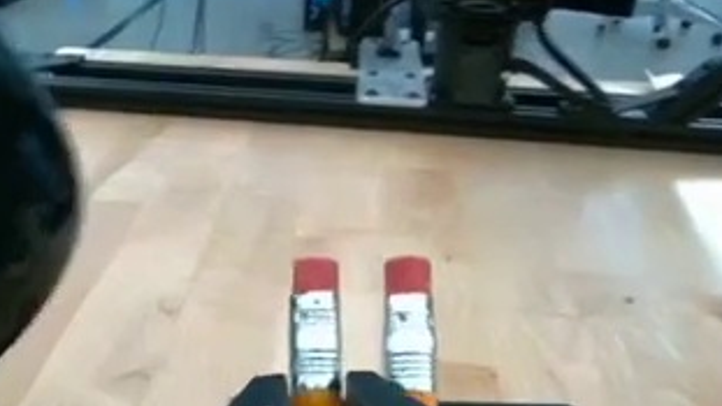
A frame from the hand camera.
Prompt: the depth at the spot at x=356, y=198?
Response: 46.7 cm.

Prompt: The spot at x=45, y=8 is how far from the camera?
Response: 409.5 cm.

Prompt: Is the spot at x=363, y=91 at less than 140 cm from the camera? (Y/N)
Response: Y.

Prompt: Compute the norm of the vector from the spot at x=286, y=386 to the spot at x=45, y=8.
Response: 451.2 cm.

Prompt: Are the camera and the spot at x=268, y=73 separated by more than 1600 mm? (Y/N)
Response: N.

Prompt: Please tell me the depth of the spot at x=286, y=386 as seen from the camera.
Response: 10.0 cm.

